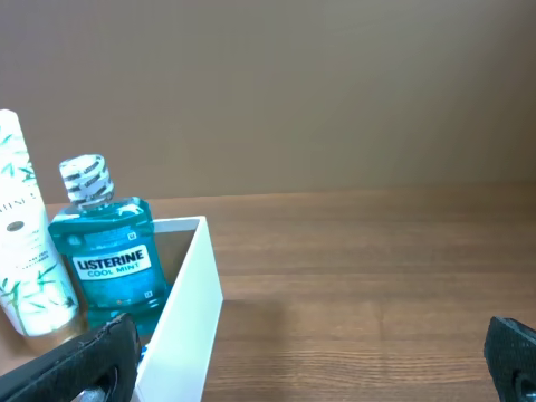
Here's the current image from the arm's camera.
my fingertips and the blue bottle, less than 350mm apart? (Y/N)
Y
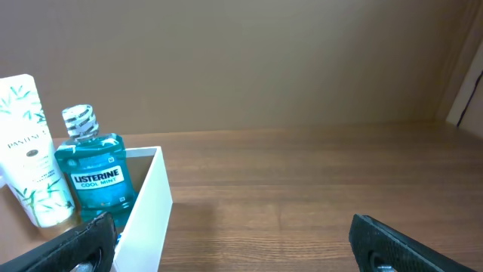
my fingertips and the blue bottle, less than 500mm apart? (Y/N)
Y
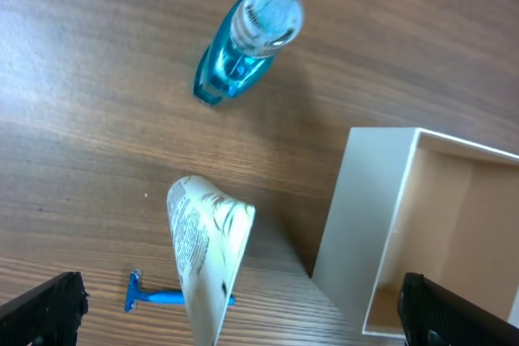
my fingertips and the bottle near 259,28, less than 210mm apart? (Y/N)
Y
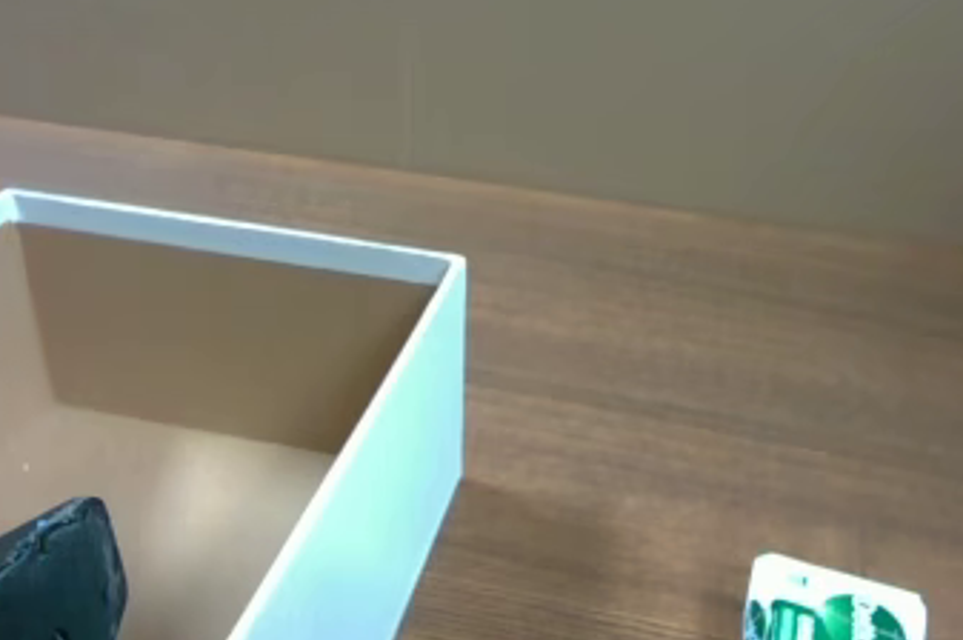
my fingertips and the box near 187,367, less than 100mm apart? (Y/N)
N
